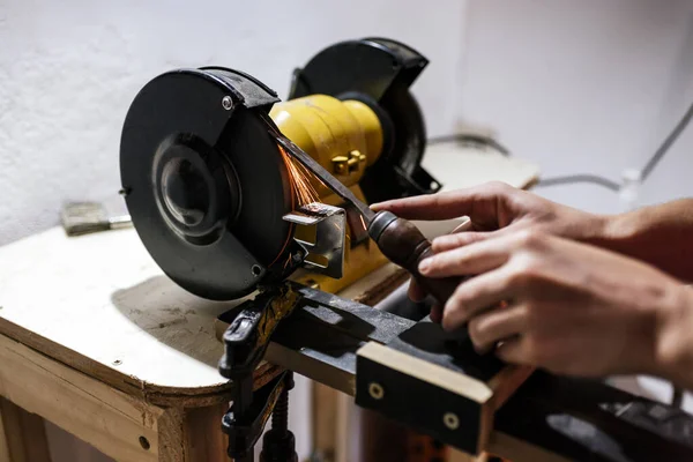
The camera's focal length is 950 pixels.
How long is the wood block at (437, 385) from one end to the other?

101 mm

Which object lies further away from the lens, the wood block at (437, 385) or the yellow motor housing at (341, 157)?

the yellow motor housing

